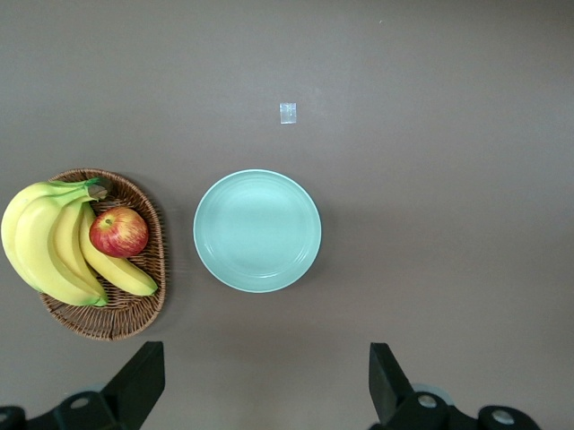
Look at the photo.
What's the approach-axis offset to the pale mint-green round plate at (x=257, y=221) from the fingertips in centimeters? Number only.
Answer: 39.8
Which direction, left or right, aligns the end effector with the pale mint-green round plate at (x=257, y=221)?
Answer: left
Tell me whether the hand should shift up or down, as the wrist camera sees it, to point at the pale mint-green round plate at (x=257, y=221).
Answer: up
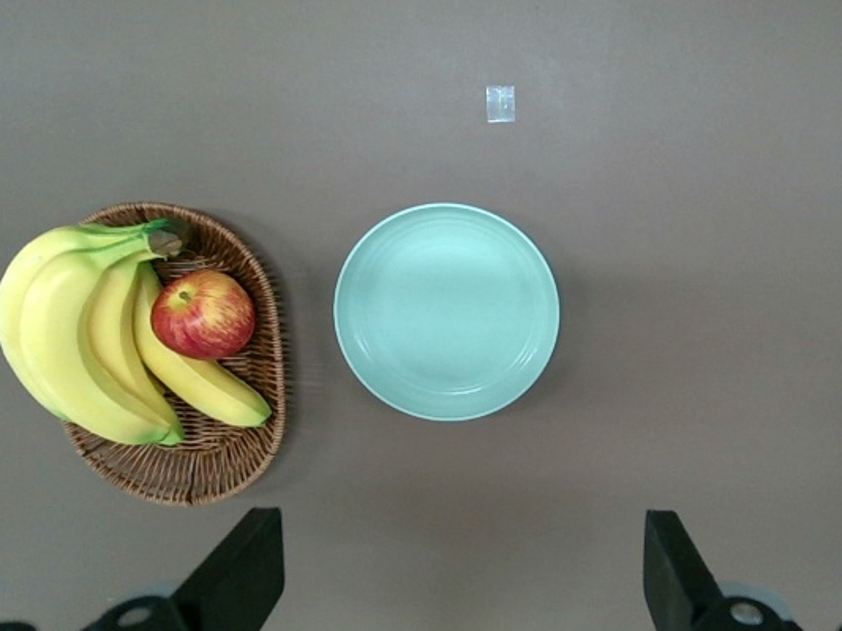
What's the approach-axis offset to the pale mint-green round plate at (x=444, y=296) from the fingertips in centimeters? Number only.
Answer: 39.8
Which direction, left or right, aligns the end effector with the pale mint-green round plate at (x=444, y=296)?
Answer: left
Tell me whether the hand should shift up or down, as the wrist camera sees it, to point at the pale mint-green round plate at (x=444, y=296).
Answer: up
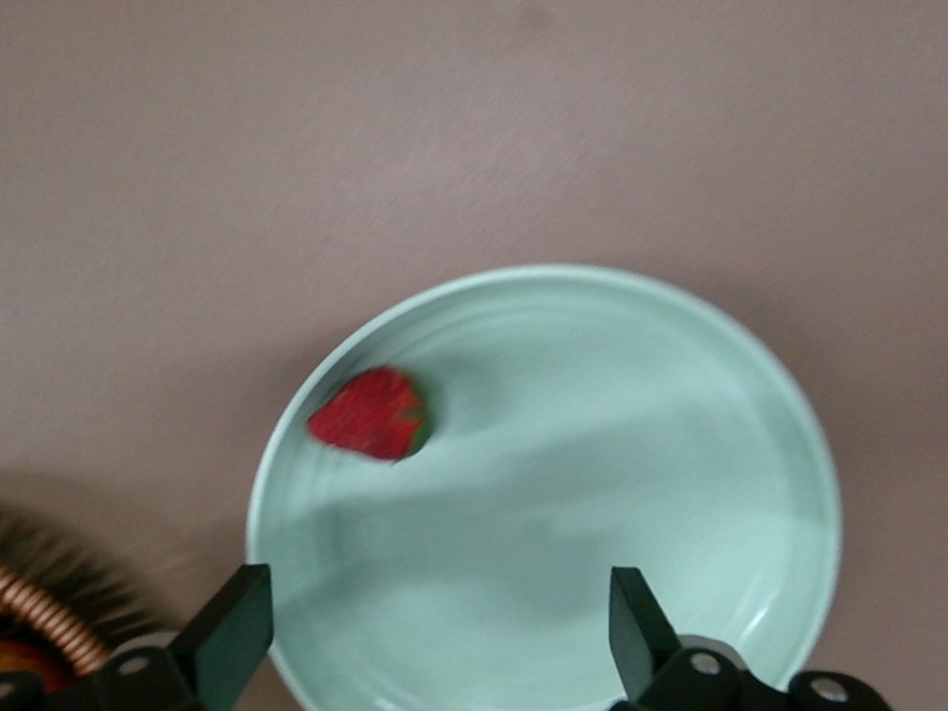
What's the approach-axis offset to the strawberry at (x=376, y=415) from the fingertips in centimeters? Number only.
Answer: 3.0
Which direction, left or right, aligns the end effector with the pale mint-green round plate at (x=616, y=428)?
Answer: right
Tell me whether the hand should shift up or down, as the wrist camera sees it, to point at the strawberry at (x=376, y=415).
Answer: up
